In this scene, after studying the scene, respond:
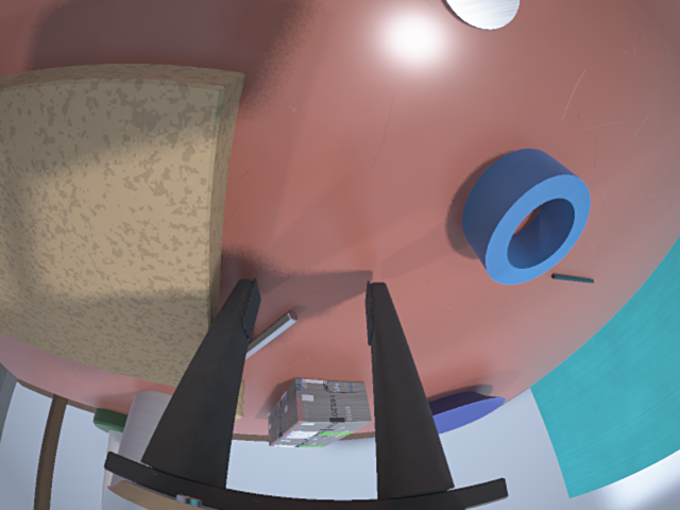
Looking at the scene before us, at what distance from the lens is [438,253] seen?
0.360ft

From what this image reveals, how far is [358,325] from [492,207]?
0.275 ft

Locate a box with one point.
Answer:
(115, 211)

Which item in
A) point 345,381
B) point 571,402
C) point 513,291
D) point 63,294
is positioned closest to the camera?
point 63,294

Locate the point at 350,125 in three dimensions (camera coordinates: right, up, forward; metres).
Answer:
(0.003, 0.035, 0.072)

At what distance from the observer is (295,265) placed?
0.343 ft

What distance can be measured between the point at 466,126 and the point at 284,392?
19.3 centimetres

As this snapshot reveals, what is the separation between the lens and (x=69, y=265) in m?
0.061

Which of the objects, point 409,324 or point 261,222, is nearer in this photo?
point 261,222

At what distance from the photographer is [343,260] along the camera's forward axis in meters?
0.106

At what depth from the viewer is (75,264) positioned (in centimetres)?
6.1

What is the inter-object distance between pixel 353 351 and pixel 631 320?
0.432 m

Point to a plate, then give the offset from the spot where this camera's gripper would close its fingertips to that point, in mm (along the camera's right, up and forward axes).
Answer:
(463, 412), offset (163, -181, 187)

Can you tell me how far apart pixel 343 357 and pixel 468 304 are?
0.075 meters

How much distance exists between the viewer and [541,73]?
62 millimetres

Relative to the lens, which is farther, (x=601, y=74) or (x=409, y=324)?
(x=409, y=324)

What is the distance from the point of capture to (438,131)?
0.248 ft

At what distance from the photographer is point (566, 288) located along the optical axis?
149 millimetres

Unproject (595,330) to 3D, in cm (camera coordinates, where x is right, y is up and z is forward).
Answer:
(30.0, -8.9, 23.6)
